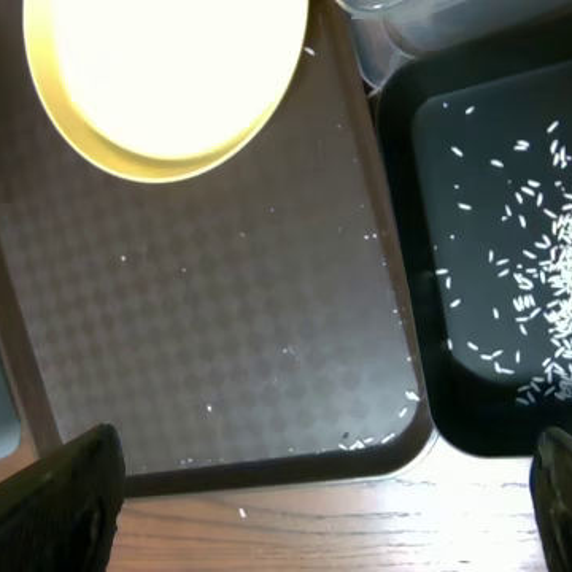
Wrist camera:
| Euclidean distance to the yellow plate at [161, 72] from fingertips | 28.3 centimeters |
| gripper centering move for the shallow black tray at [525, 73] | 9.7 centimeters right and 6.0 centimeters up |
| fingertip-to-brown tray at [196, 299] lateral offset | 8.0 centimeters left |
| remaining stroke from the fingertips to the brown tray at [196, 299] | 21.9 centimeters |
